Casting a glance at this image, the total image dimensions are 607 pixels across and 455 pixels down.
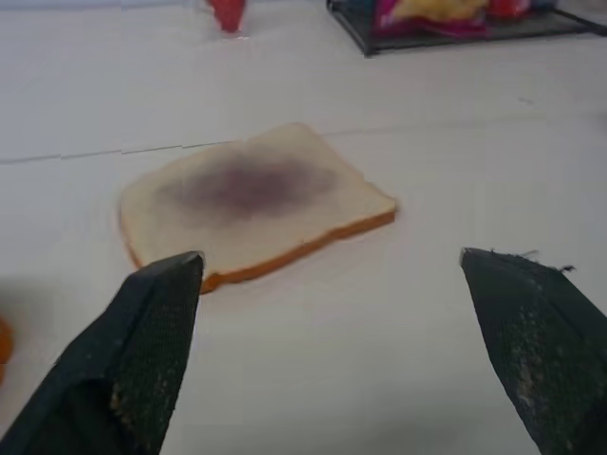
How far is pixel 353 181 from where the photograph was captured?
233mm

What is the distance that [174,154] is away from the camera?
26.4cm

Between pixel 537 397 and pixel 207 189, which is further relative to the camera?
pixel 207 189

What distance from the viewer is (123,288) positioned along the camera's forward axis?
0.239ft

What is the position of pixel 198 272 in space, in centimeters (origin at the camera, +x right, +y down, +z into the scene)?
(-2.8, 1.1, 10.0)

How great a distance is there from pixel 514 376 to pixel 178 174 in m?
0.218

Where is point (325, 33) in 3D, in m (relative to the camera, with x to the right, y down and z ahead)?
(0.028, -0.241, 0.453)

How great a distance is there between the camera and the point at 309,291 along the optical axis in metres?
0.177

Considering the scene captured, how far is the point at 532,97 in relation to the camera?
12.57 inches

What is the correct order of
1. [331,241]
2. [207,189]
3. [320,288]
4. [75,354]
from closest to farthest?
1. [75,354]
2. [320,288]
3. [331,241]
4. [207,189]

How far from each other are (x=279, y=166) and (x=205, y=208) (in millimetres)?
58

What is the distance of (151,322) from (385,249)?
0.477 ft

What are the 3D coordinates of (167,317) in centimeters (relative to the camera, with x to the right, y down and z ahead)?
(-2.7, 1.7, 7.6)

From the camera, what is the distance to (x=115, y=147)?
273mm

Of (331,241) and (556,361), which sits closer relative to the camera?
(556,361)

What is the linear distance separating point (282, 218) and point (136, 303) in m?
0.141

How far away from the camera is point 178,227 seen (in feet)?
0.677

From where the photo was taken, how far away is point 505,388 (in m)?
0.081

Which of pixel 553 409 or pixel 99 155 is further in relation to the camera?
pixel 99 155

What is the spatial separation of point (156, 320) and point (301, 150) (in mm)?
205

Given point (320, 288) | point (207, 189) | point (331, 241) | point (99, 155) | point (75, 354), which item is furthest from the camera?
point (99, 155)

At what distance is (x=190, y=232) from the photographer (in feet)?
0.667

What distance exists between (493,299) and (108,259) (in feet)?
0.591
